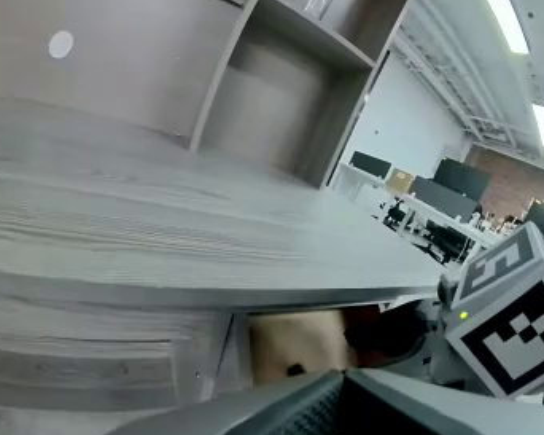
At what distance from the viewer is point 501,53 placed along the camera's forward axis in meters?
1.67

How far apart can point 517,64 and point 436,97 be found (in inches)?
68.52

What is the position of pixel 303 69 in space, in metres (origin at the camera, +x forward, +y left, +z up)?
(0.492, -0.053, 0.326)

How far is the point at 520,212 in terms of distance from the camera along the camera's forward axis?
2698mm

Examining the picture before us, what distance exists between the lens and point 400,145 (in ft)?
11.64

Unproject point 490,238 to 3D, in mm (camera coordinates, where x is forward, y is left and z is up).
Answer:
(1476, -1824, -136)

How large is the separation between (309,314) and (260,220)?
0.14 m

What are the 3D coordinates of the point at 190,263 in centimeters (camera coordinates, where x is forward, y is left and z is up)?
(11.9, 4.1, -2.2)

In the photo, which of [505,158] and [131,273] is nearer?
[131,273]

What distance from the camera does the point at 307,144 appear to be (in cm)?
55.4

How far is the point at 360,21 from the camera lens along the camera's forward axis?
1.518ft

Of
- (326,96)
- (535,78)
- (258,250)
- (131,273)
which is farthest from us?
(535,78)

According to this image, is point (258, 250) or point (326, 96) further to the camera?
point (326, 96)

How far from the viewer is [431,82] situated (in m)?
3.02

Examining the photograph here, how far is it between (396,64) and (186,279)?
163.66 inches

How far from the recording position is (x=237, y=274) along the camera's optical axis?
0.12 meters

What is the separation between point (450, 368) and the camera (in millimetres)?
95

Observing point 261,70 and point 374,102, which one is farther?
point 374,102

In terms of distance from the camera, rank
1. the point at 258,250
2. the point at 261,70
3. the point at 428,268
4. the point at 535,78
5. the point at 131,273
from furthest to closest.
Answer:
the point at 535,78, the point at 261,70, the point at 428,268, the point at 258,250, the point at 131,273

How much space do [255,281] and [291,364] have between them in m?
0.16

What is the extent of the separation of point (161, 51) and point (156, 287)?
48.0 centimetres

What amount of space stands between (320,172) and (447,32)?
10.149 feet

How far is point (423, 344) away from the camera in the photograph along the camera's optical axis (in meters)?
0.13
